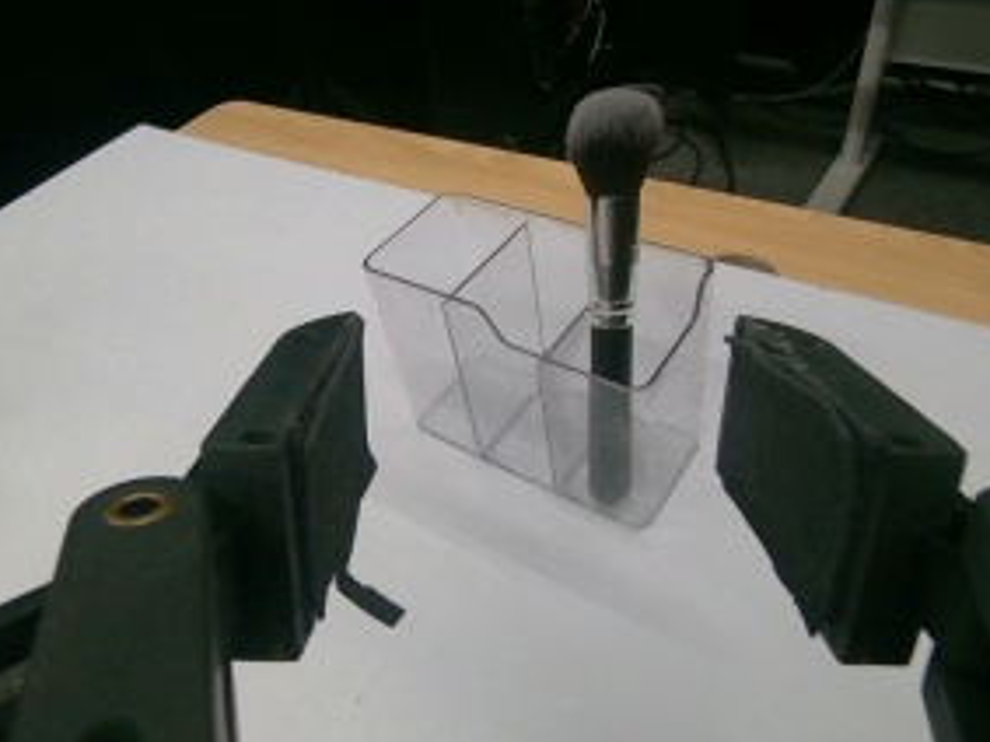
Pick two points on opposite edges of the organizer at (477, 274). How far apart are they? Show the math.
True span ≈ 11.0 cm
Edges: (502, 466), (564, 226)
Span in pixels = √((564 − 502)² + (466 − 226)²) = 248 px
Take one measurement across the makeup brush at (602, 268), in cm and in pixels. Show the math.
True span ≈ 12.1 cm
Edges: (588, 427), (619, 88)
Span in pixels = √((619 − 588)² + (427 − 88)²) = 340 px
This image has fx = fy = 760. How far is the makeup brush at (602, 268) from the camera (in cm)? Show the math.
Distance from the camera = focal length × true span / span in pixels = 760 × 12.1 / 340 = 27.0 cm
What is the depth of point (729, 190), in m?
1.700
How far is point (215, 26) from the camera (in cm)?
136.1
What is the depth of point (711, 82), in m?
1.786
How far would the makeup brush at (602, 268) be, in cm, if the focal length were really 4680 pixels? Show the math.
Distance from the camera = focal length × true span / span in pixels = 4680 × 12.1 / 340 = 166.6 cm
